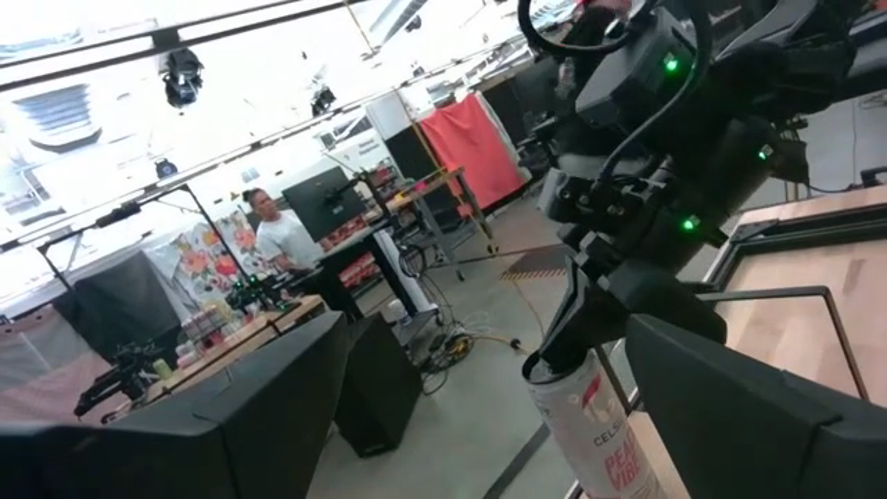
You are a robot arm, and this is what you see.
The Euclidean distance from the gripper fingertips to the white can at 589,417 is 26.5 cm.
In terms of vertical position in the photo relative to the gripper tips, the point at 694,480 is further down.
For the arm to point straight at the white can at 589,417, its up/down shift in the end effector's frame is 17.3 cm down.
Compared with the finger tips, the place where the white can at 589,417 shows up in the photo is lower.
